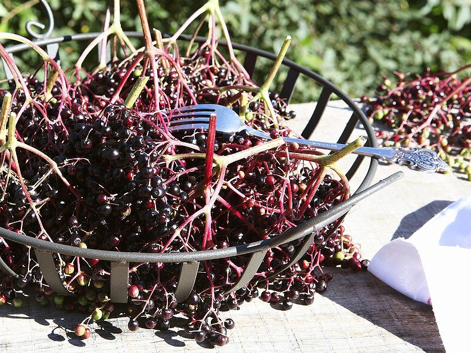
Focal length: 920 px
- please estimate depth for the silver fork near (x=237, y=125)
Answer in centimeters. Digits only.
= 59.6
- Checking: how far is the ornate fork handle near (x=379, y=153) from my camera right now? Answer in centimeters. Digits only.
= 57.5
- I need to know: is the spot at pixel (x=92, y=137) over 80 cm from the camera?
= no
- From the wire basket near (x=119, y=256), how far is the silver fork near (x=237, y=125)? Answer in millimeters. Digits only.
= 133
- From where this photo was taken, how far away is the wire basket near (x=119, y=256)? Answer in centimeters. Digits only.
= 51.5
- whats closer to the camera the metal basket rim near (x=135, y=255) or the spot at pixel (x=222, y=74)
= metal basket rim near (x=135, y=255)
